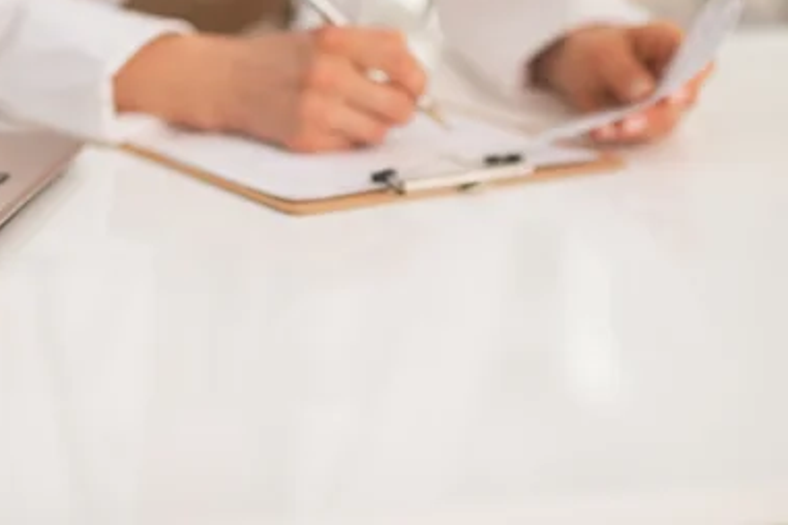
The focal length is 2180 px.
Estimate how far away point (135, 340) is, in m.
1.053
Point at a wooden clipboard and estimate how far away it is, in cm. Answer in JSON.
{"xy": [377, 195], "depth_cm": 125.6}
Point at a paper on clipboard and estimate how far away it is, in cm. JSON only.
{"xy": [354, 166], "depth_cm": 130.8}
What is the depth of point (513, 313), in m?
1.090
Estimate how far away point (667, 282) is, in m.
1.133
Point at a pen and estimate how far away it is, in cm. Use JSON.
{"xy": [340, 19], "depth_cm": 139.4}
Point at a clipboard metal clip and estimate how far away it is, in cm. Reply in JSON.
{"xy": [460, 178], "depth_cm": 127.7}
